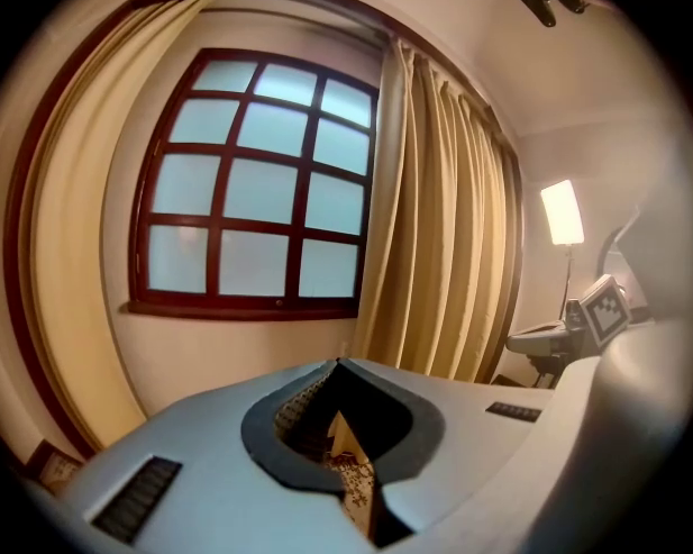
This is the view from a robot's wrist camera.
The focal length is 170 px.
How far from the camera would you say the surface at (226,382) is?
approx. 50.6 centimetres
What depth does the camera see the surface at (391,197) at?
approx. 51.1 centimetres
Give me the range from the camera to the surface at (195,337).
approx. 44.7 centimetres
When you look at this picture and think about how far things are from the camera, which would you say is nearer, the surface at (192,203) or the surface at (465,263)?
the surface at (192,203)
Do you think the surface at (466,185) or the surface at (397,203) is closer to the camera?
the surface at (397,203)
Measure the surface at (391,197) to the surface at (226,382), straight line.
approx. 90.1 centimetres
